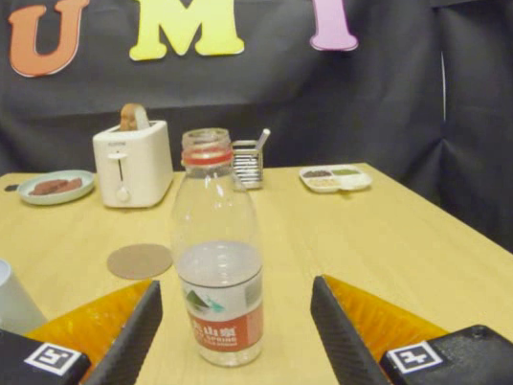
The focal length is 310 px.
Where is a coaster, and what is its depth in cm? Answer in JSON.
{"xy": [138, 261], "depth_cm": 37.5}
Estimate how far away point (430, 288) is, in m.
0.283
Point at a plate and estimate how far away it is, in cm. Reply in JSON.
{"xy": [325, 177], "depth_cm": 65.3}
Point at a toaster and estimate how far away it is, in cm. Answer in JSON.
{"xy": [130, 151], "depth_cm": 52.4}
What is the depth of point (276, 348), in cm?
23.2
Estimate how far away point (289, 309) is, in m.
0.285
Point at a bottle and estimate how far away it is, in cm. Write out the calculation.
Position in the image: (214, 235)
Edge pixels: (172, 253), (257, 242)
Size in pixels = √((257 − 172)² + (253 − 242)²) = 86 px
Real size ≈ 5.3 cm
Depth = focal length × real size ÷ size in pixels = 310 × 5.3 ÷ 86 = 19.1 cm
